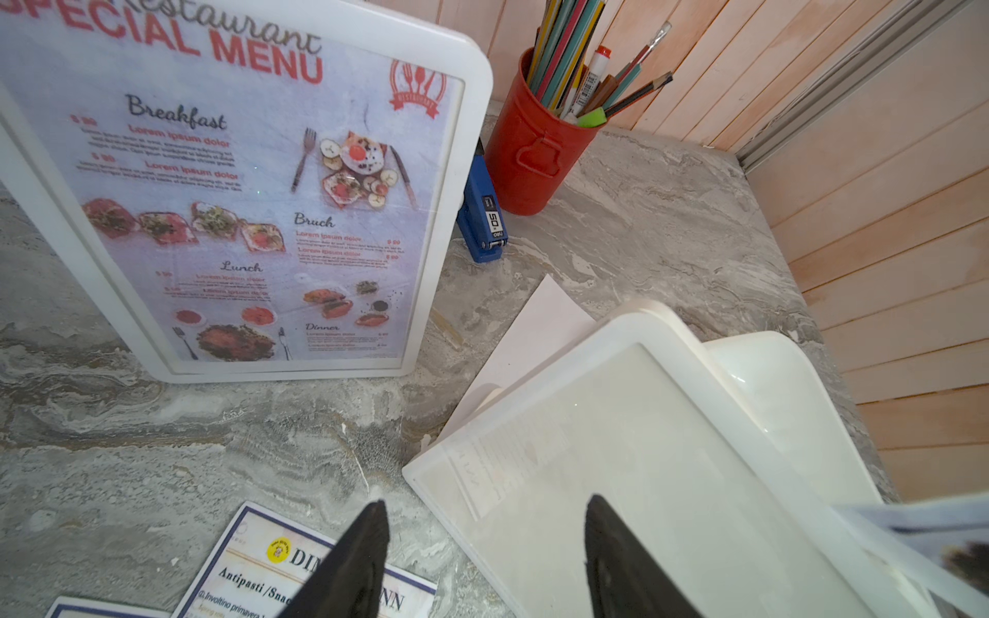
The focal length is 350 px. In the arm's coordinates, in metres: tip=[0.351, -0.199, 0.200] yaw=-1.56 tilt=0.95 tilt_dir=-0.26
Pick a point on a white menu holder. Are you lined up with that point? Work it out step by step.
White menu holder: pixel (626, 421)
Going straight down, the gripper lands at: (399, 499)
Gap right in the picture ≈ 0.045 m
Gap up in the picture ≈ 0.024 m
Picture right, in the arm's axes = (cos(yaw), sin(yaw)) = (cos(-1.56), sin(-1.56)) = (0.011, -1.000)
Picture up, in the arm's axes = (-sin(yaw), cos(yaw)) = (1.000, 0.011)
Move = gap right · picture right + gap up · picture up = 0.045 · (0.011, -1.000) + 0.024 · (1.000, 0.011) = (0.024, -0.045) m
Goal = tip + move = (0.351, -0.199) + (0.024, -0.045) = (0.375, -0.244) m
Length of the move = √(0.024² + (-0.045)²) = 0.051 m
Lined up (within 0.02 m)? 0.051 ≥ 0.02, so no
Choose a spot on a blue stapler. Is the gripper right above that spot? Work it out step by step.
Blue stapler: pixel (479, 217)
Going straight down, the gripper lands at: (399, 499)
Gap right in the picture ≈ 0.046 m
Gap up in the picture ≈ 0.220 m
Picture right, in the arm's axes = (cos(yaw), sin(yaw)) = (cos(-1.56), sin(-1.56)) = (0.011, -1.000)
Picture up, in the arm's axes = (-sin(yaw), cos(yaw)) = (1.000, 0.011)
Move = gap right · picture right + gap up · picture up = 0.046 · (0.011, -1.000) + 0.220 · (1.000, 0.011) = (0.221, -0.044) m
Goal = tip + move = (0.351, -0.199) + (0.221, -0.044) = (0.572, -0.243) m
Length of the move = √(0.221² + (-0.044)²) = 0.225 m
Lined up (within 0.02 m)? 0.225 ≥ 0.02, so no
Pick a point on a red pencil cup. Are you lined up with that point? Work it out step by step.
Red pencil cup: pixel (533, 151)
Going straight down, the gripper lands at: (399, 499)
Gap right in the picture ≈ 0.083 m
Gap up in the picture ≈ 0.264 m
Picture right, in the arm's axes = (cos(yaw), sin(yaw)) = (cos(-1.56), sin(-1.56)) = (0.011, -1.000)
Picture up, in the arm's axes = (-sin(yaw), cos(yaw)) = (1.000, 0.011)
Move = gap right · picture right + gap up · picture up = 0.083 · (0.011, -1.000) + 0.264 · (1.000, 0.011) = (0.265, -0.080) m
Goal = tip + move = (0.351, -0.199) + (0.265, -0.080) = (0.616, -0.279) m
Length of the move = √(0.265² + (-0.080)²) = 0.277 m
Lined up (within 0.02 m)? 0.277 ≥ 0.02, so no
